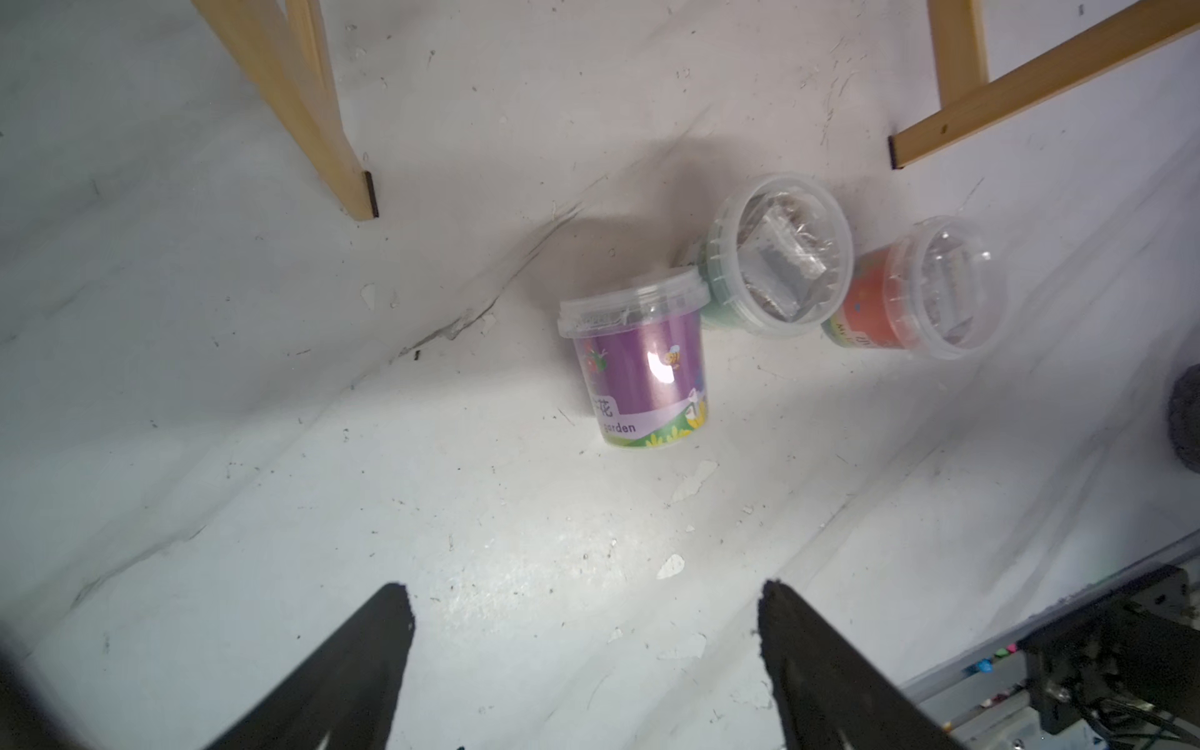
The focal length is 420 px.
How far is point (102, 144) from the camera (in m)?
0.173
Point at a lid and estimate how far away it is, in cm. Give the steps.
Pixel: (669, 292)
Edge pixels: (558, 324), (704, 283)
Apparent span = sqrt((704 - 558)^2 + (324 - 283)^2) = 152 px
Actual span ≈ 6.5 cm
Depth = focal length * actual span / apparent span = 420 * 6.5 / 152 = 18.0 cm
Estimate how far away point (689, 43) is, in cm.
24.8
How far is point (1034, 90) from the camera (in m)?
0.218
